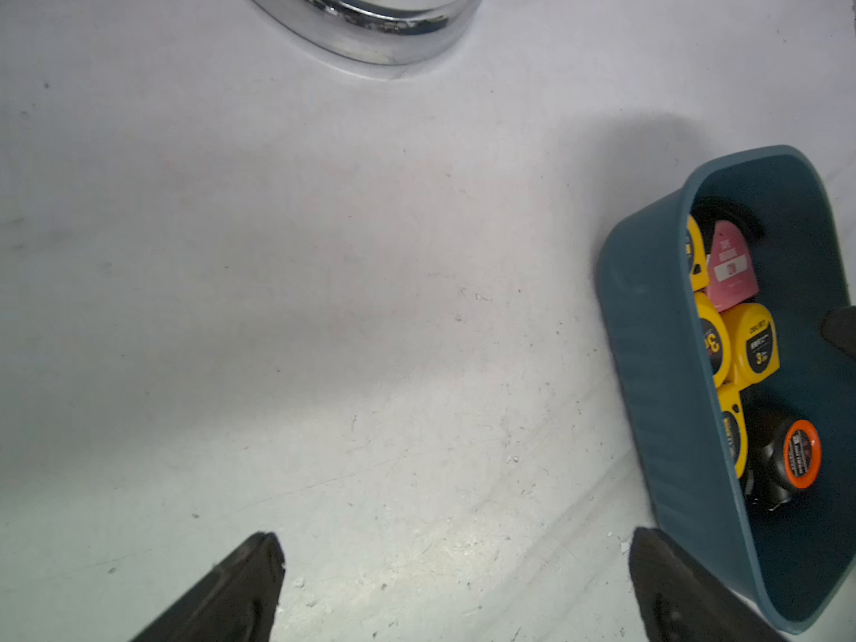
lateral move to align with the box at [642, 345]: Right 4 inches
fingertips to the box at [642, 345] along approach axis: 5 inches
